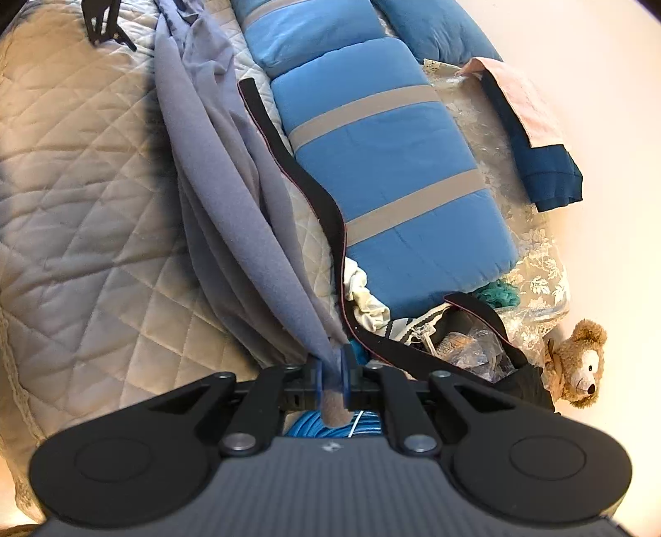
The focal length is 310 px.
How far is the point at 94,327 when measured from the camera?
182 mm

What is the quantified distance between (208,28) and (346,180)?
0.393m

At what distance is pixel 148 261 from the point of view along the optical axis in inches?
9.69

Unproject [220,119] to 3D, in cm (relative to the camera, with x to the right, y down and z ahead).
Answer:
(-13.7, -18.7, 33.6)

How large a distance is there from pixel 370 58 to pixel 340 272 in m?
0.458

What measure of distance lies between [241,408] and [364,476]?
0.036m

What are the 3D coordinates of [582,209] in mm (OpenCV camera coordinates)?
(693, -169, 627)

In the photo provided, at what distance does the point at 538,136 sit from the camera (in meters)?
0.488

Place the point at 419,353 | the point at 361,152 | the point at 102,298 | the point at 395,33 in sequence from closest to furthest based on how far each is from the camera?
the point at 102,298 < the point at 419,353 < the point at 361,152 < the point at 395,33

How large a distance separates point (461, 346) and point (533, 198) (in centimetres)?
34.7

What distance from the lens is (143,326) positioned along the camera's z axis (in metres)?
0.222

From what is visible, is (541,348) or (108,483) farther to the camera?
(541,348)

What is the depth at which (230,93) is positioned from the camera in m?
0.441

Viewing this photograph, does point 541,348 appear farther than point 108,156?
Yes

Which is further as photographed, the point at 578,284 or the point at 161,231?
the point at 578,284

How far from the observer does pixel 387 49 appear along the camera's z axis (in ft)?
1.772

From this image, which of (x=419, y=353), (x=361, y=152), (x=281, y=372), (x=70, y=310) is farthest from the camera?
(x=361, y=152)

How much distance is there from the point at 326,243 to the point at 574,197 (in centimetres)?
60.2

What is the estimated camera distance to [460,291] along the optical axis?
53.0 centimetres

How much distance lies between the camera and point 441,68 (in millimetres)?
599

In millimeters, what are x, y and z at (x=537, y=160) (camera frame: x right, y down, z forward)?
(425, -225, 501)

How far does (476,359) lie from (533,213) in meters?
0.369

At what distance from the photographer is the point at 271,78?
0.601 meters
